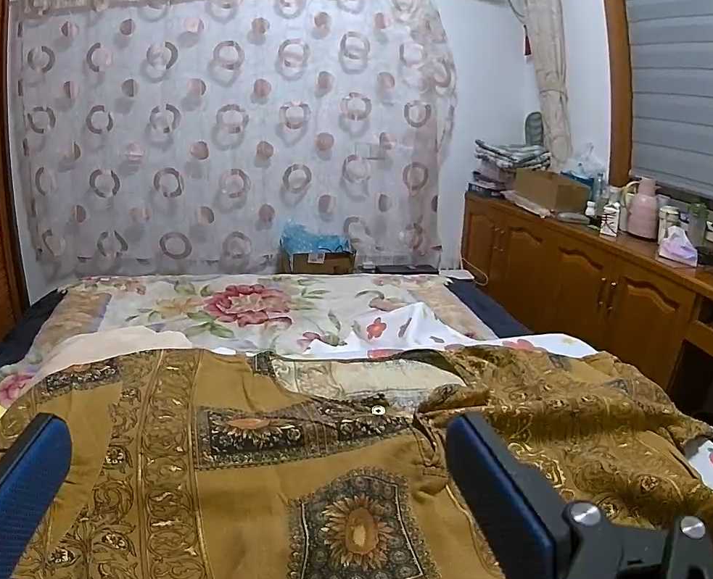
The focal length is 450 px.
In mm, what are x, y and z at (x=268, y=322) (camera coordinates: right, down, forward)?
(-241, 92, 1222)

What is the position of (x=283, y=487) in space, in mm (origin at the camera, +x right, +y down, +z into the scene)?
(-46, 137, 286)

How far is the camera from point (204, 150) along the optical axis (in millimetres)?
1961

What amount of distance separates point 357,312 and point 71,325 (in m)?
0.818

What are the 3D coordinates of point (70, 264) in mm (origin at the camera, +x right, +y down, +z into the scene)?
(-1420, -135, 1920)

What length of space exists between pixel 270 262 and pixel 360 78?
1036 mm

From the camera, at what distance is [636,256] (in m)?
1.341

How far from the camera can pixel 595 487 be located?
0.301 meters

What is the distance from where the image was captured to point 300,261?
80.67 inches

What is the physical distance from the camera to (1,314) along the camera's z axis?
3.140ft

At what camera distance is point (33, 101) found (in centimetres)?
158.6

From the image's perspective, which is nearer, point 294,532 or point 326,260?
point 294,532

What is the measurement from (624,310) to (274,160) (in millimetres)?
1670

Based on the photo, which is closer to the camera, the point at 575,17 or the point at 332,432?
the point at 332,432

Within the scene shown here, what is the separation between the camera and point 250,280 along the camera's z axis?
1.533 meters

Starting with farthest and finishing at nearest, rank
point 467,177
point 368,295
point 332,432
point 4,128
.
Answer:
point 467,177, point 368,295, point 4,128, point 332,432

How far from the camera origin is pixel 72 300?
1133 millimetres

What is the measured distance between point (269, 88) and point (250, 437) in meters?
1.984

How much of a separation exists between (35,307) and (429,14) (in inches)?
86.97

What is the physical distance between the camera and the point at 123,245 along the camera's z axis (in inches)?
77.80

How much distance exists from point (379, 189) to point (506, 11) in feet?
4.369

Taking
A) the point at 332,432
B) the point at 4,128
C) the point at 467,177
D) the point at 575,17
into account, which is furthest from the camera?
the point at 467,177
